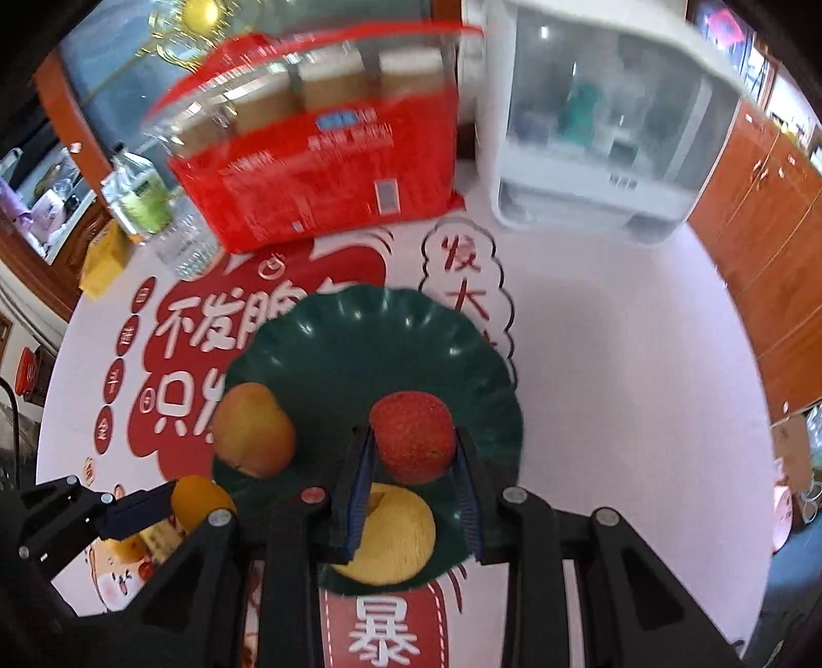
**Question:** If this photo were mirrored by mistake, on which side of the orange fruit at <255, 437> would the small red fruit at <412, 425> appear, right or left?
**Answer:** Left.

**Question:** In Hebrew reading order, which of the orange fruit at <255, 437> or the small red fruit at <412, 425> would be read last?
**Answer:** The orange fruit.

